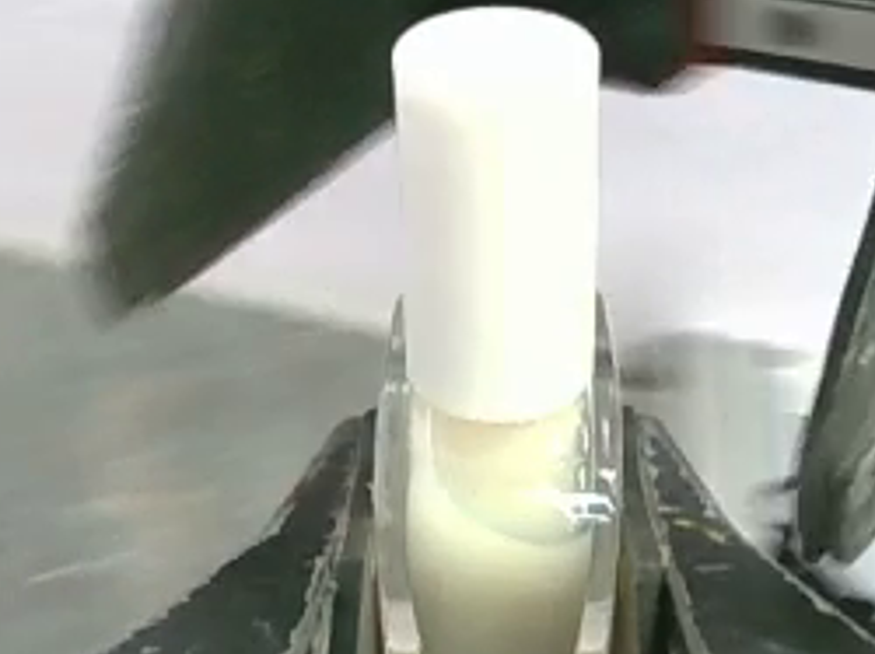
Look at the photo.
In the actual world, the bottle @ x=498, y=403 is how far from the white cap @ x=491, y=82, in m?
0.027 m
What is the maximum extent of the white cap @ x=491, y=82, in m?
0.033 m
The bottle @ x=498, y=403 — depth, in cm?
11.1 cm
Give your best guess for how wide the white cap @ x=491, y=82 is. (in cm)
1.5 cm
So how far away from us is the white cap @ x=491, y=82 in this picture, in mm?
97 mm
